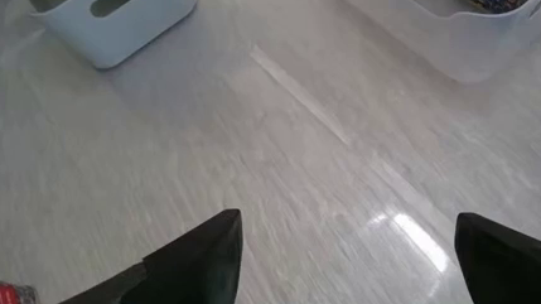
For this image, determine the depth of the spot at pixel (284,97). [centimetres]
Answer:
~35.0 centimetres
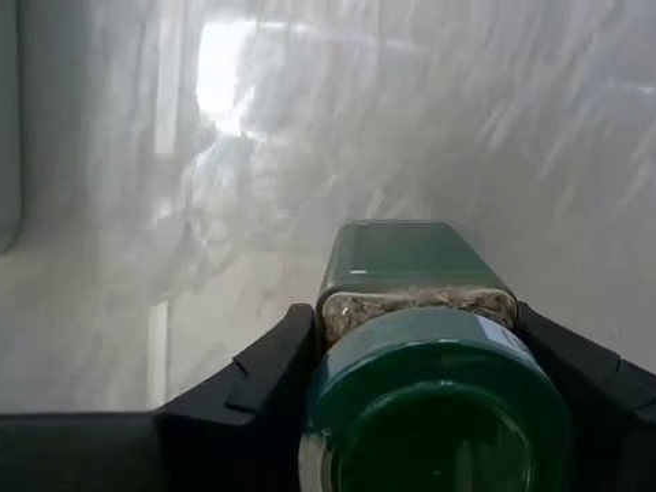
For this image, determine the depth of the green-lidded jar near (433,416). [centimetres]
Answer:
~6.3 centimetres
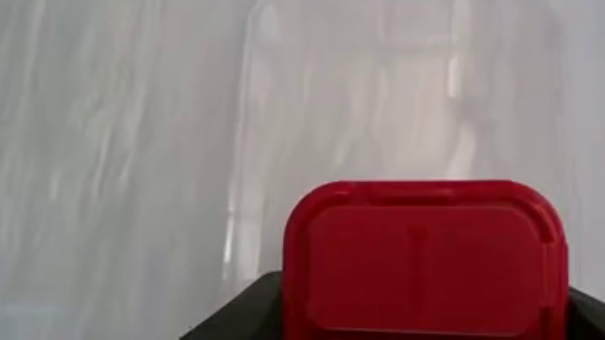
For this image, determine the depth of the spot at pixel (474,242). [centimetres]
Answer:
~8.5 centimetres
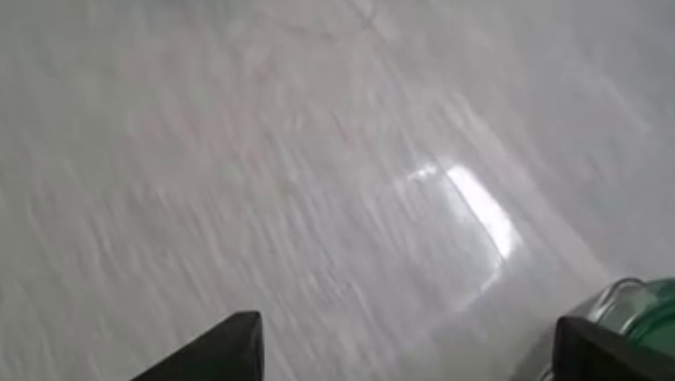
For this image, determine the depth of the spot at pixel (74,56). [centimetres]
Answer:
~30.4 centimetres
